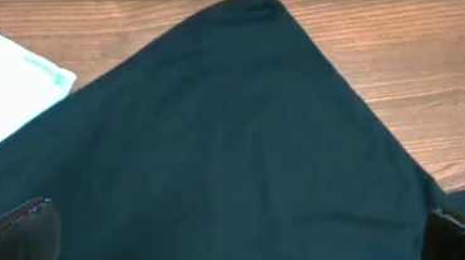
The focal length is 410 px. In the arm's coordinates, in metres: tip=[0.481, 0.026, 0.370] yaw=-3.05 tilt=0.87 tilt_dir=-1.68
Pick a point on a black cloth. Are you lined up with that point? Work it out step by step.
Black cloth: at (232, 181)
Where the gripper would land if lowered vertically: (161, 238)
Gap right in the picture ~ 0.076 m
Gap up in the picture ~ 0.062 m
Picture right, in the arm's axes = (cos(yaw), sin(yaw)) = (cos(-3.05), sin(-3.05)) = (-0.996, -0.091)
Picture up, in the arm's axes = (-sin(yaw), cos(yaw)) = (0.091, -0.996)
Move = gap right * picture right + gap up * picture up = 0.076 * (-0.996, -0.091) + 0.062 * (0.091, -0.996) = (-0.070, -0.069) m
Target = tip + move = (0.481, 0.026) + (-0.070, -0.069) = (0.411, -0.043) m
Length of the move = sqrt((-0.070)**2 + (-0.069)**2) = 0.098 m
Lined up (within 0.02 m)? 0.098 >= 0.02, so no
